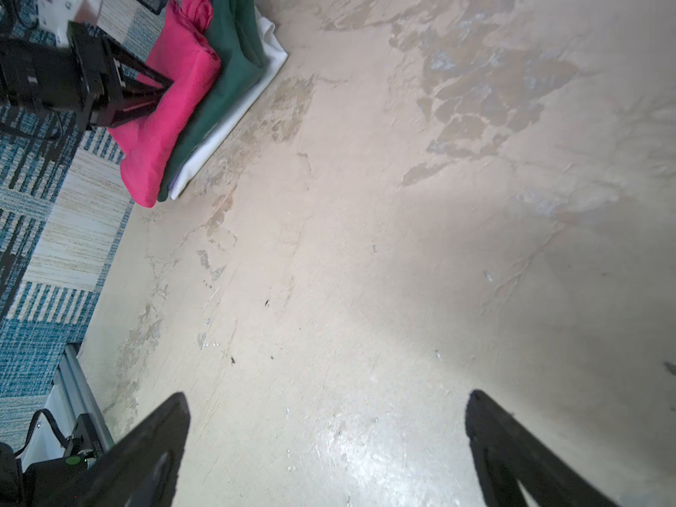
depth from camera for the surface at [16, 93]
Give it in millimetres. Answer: 259 millimetres
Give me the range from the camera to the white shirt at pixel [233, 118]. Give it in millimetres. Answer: 377 millimetres
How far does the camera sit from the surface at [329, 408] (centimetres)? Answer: 21 centimetres
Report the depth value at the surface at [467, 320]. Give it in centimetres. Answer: 17 centimetres
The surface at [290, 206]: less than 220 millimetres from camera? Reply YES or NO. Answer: NO
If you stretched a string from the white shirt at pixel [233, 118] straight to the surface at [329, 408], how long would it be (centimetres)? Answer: 35 centimetres
